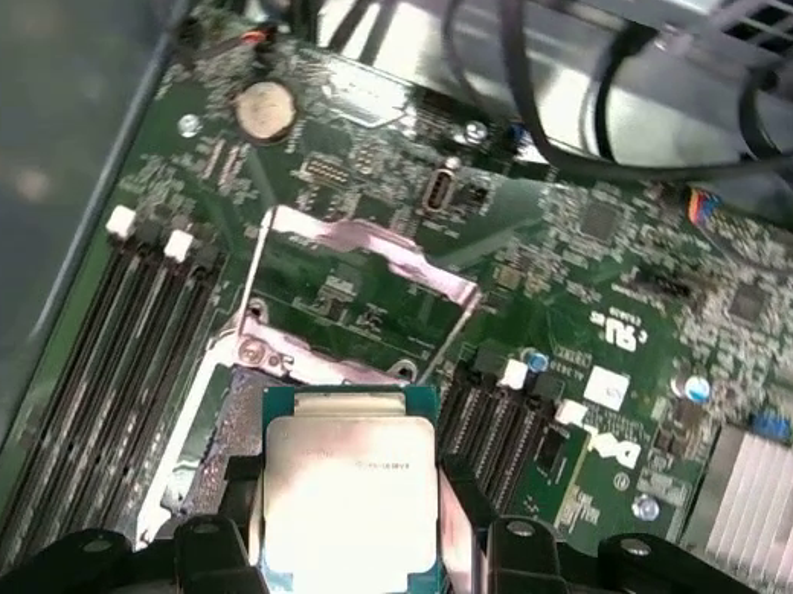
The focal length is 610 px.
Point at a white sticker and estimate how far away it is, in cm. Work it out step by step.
Location: (609, 387)
Opposite edges: (587, 381), (624, 395)
Size in the image = √((624 − 587)² + (395 − 381)²) = 40 px
True size ≈ 1.4 cm
Distance = focal length × true size ÷ size in the image = 610 × 1.4 ÷ 40 = 21.4 cm
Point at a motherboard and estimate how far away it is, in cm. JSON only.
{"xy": [316, 220], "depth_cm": 21.1}
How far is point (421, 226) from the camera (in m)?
0.212
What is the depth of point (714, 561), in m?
0.195
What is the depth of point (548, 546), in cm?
10.1
